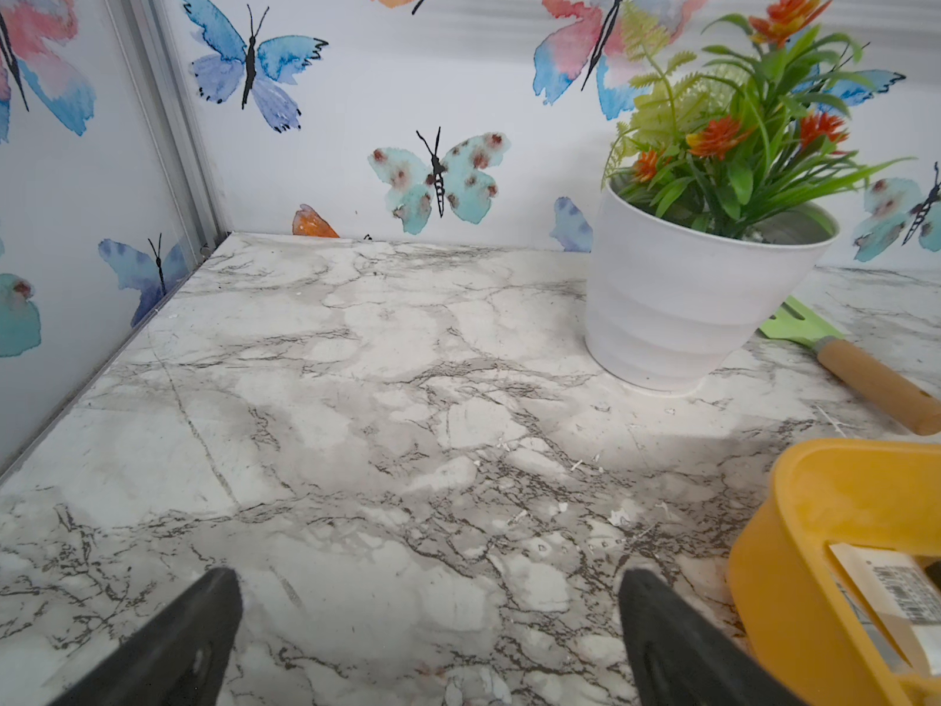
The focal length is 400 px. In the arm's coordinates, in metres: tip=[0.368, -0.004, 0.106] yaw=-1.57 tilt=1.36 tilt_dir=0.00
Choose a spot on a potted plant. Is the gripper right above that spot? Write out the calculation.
Potted plant: pixel (711, 231)
Spot straight below the gripper: (416, 704)
Error right in the picture ≈ 0.161 m
Error up in the picture ≈ 0.176 m
Picture right, in the arm's axes = (cos(yaw), sin(yaw)) = (cos(-1.57), sin(-1.57)) = (0.001, -1.000)
Picture up, in the arm's axes = (-sin(yaw), cos(yaw)) = (1.000, 0.001)
Move = error right · picture right + error up · picture up = 0.161 · (0.001, -1.000) + 0.176 · (1.000, 0.001) = (0.176, -0.161) m
Target = tip + move = (0.368, -0.004) + (0.176, -0.161) = (0.544, -0.165) m
Length of the move = √(0.176² + (-0.161)²) = 0.239 m
Lined up (within 0.02 m)? 0.239 ≥ 0.02, so no
